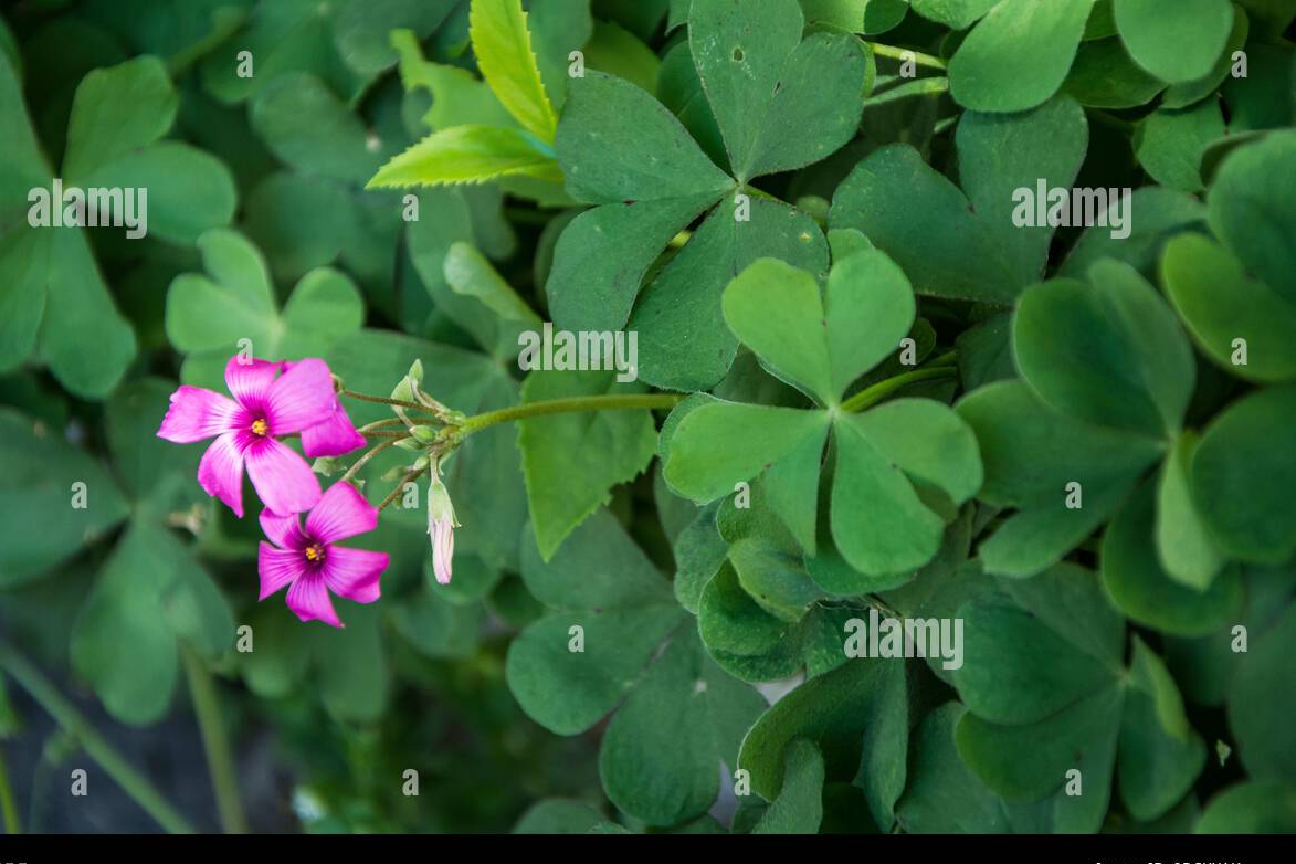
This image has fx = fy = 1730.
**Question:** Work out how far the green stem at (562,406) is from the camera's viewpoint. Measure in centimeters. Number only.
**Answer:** 19.2

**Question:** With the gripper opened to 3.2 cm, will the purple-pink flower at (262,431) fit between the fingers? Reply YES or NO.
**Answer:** YES

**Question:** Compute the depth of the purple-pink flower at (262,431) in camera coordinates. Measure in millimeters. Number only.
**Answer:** 186

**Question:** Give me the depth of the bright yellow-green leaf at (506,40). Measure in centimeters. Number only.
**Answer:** 20.1

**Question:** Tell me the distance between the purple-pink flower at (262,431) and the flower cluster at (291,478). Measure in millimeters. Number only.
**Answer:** 7

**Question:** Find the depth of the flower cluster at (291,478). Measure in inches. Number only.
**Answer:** 7.2

